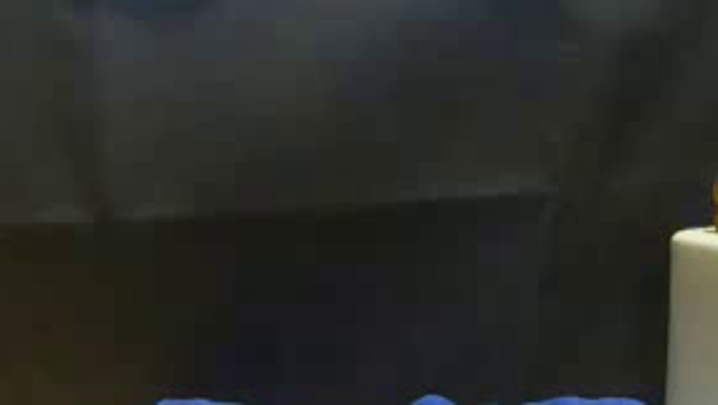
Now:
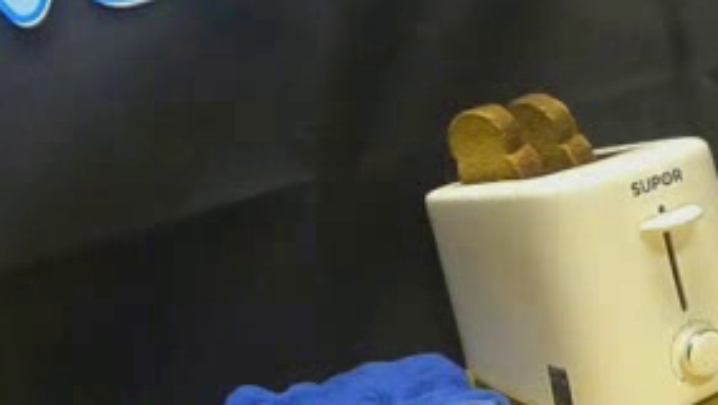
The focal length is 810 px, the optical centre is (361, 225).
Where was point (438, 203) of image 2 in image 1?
[689, 247]
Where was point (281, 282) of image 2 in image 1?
[496, 291]
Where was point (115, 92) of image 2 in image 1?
[365, 50]
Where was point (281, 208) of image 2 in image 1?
[517, 213]
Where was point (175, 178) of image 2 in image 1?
[414, 158]
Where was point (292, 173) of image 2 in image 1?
[537, 178]
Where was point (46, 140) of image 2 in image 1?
[283, 88]
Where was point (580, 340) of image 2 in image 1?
out of view
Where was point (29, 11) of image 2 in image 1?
out of view
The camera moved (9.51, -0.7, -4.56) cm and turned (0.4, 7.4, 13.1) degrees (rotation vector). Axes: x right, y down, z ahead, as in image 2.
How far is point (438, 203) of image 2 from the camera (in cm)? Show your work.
Same point in image 1: (689, 247)
Lens distortion: too large to triangulate
Depth by eye ≈ 58.8 cm
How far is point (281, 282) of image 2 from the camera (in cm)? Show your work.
Same point in image 1: (496, 291)
Lens distortion: too large to triangulate
Depth by eye ≈ 63.1 cm
